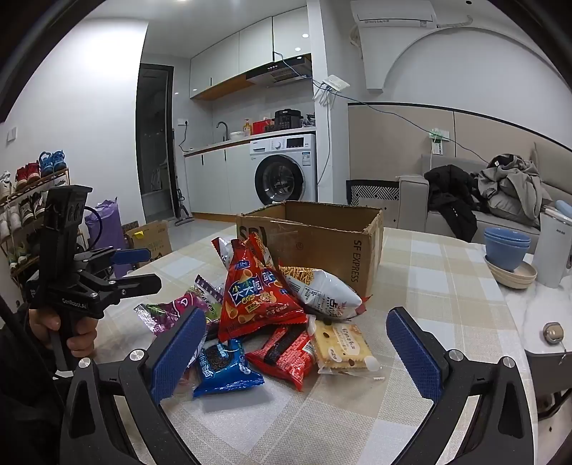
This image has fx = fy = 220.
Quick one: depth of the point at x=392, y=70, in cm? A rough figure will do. 161 centimeters.
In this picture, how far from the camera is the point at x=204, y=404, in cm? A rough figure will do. Looks like 16 centimeters.
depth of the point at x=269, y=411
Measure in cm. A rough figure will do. That's 16 centimeters.
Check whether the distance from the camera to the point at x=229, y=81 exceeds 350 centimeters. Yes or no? no
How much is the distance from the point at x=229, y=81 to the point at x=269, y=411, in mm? Looks like 3044 millimeters.
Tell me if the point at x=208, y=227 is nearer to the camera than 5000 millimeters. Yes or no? yes
